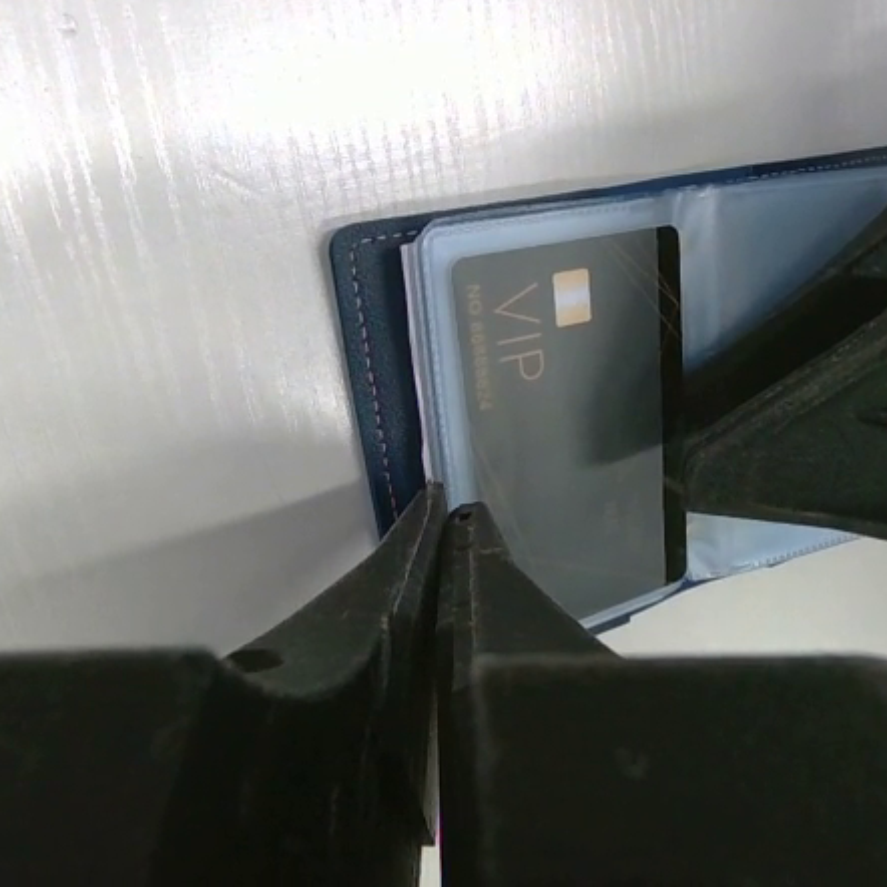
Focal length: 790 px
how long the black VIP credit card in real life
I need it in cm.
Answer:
8 cm.
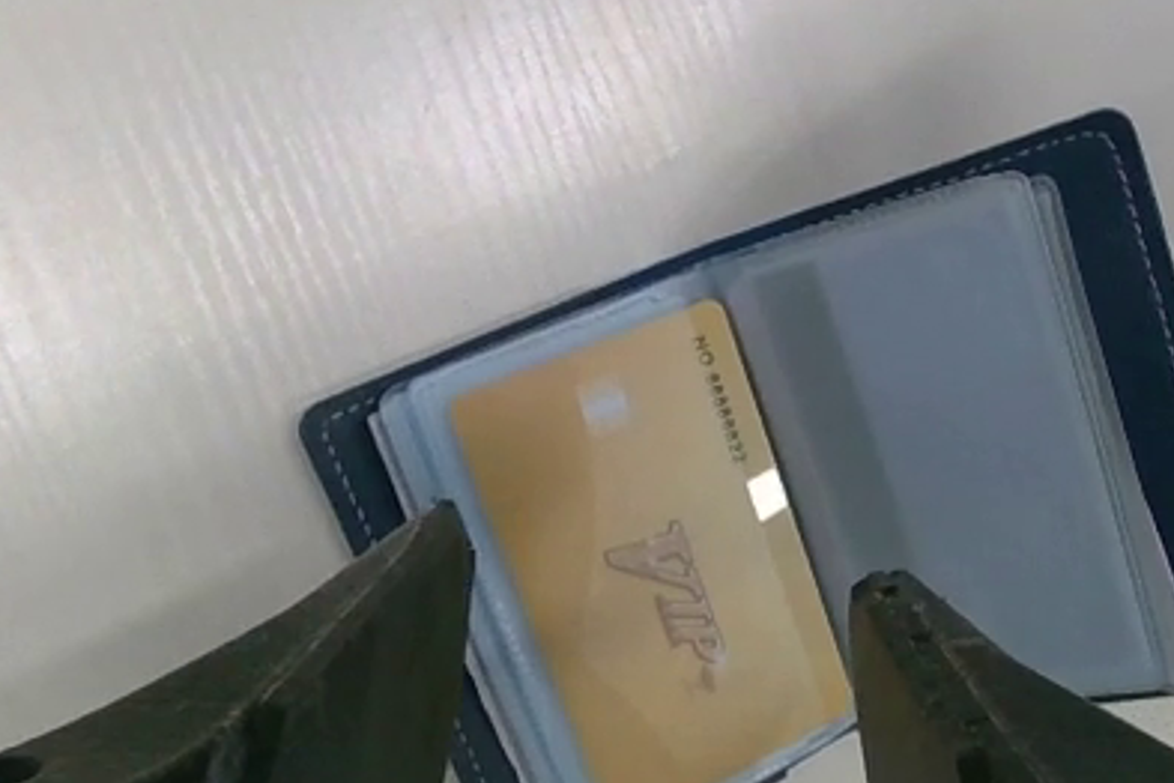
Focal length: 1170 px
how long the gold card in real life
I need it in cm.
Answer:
9 cm.
